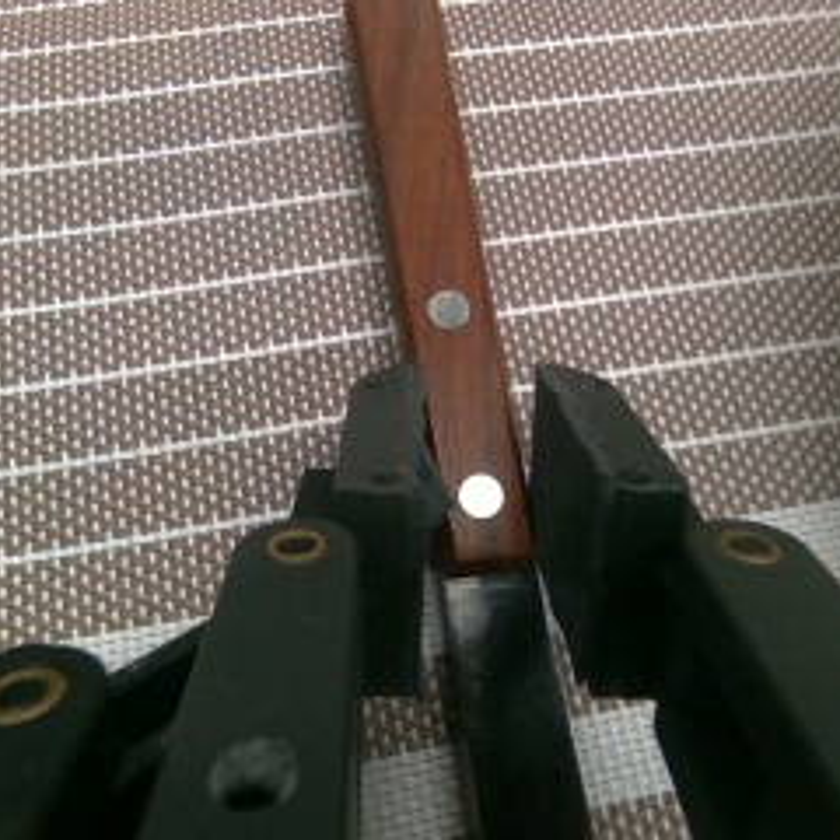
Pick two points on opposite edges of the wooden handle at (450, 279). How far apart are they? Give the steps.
Real span ≈ 1.2 cm
Opposite edges: (397, 290), (483, 274)
Span in the image = sqrt((483 - 397)^2 + (290 - 274)^2) = 87 px
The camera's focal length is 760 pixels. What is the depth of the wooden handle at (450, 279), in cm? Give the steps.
Distance = focal length * real span / span in the image = 760 * 1.2 / 87 = 10.5 cm
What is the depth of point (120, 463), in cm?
11.2
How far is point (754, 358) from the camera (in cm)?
12.0
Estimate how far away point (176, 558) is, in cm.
10.8
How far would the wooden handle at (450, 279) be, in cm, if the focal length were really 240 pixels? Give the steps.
Distance = focal length * real span / span in the image = 240 * 1.2 / 87 = 3.3 cm
